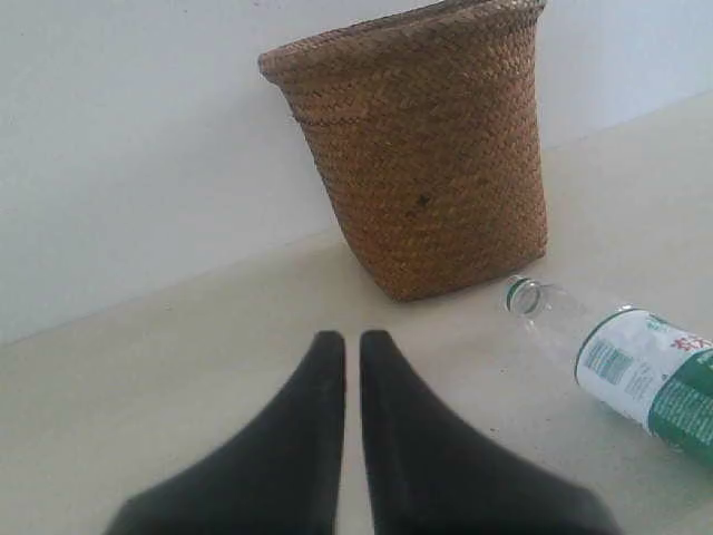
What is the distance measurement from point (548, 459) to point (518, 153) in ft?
0.822

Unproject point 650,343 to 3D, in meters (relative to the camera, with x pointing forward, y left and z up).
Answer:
(0.327, -0.175, -0.060)

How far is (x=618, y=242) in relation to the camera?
49.4cm

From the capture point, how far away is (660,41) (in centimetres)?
74.2

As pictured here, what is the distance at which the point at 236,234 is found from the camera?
27.07 inches

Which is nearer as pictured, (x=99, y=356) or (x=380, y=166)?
(x=380, y=166)

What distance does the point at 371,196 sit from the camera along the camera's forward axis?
0.475 metres

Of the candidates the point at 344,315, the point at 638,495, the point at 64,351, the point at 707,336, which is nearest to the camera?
the point at 638,495

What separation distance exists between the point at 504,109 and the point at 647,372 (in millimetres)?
225

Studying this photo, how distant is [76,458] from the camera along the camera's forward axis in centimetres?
43.7

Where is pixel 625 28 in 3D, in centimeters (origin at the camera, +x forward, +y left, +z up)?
(72.2, -35.3, 27.9)

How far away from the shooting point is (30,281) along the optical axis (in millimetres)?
634

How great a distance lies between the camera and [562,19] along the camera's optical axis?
695 millimetres

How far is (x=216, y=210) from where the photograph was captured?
0.670m

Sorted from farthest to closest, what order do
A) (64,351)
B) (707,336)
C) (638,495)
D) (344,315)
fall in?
(64,351)
(344,315)
(707,336)
(638,495)

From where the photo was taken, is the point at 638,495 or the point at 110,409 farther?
the point at 110,409

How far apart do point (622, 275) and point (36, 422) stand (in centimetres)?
52.1

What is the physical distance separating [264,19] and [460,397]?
0.452 meters

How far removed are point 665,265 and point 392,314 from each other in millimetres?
226

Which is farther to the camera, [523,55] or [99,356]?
[99,356]

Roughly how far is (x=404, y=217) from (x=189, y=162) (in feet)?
0.984

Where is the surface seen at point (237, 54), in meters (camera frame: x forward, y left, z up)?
(0.612, 0.129, 0.209)

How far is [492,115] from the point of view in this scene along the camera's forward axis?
1.437 ft
